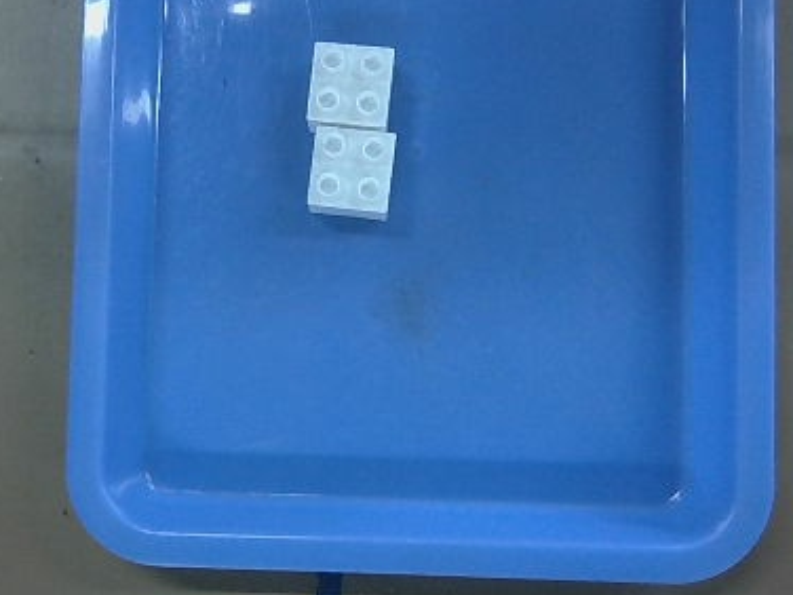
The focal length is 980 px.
From the image, the width of the white block seen at (353, 159) is estimated at 3.1 cm.
